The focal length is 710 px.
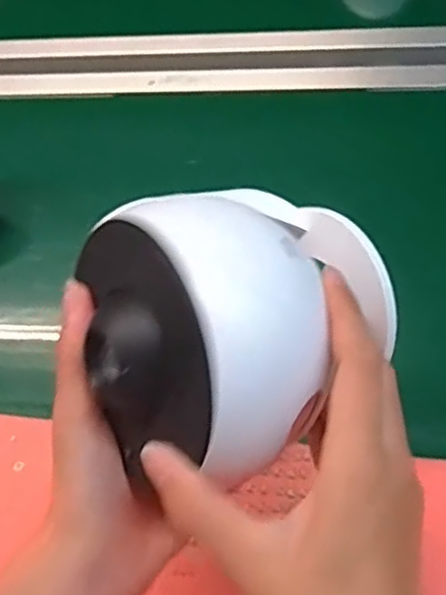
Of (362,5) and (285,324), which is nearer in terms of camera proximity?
(285,324)

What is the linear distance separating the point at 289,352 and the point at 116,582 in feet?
0.392

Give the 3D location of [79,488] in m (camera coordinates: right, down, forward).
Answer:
(-0.056, 0.075, 0.288)

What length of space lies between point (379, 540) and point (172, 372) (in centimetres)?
9.2

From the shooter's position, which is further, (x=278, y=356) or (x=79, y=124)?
(x=79, y=124)

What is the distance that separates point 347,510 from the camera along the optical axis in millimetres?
238

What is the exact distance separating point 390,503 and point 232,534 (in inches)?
2.19

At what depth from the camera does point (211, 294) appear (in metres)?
0.242

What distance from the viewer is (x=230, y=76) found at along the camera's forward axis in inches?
27.93

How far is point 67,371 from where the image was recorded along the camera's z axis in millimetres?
291

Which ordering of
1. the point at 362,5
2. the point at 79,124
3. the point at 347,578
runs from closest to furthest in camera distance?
1. the point at 347,578
2. the point at 79,124
3. the point at 362,5

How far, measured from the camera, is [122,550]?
291 mm

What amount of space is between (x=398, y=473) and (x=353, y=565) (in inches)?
1.43

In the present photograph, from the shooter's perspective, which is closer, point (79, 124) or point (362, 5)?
point (79, 124)

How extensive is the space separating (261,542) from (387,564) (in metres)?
0.043

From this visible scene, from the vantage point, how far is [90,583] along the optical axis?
28.3 centimetres

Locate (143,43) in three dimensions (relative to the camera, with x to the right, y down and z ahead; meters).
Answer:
(-0.089, -0.286, 0.789)

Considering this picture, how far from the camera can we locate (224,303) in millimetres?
242

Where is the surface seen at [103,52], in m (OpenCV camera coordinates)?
(-0.131, -0.271, 0.780)

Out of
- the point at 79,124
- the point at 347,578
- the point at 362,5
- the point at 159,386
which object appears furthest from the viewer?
the point at 362,5

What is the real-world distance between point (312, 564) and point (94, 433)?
0.104 metres

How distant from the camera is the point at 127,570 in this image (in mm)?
292

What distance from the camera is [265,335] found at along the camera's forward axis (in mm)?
247
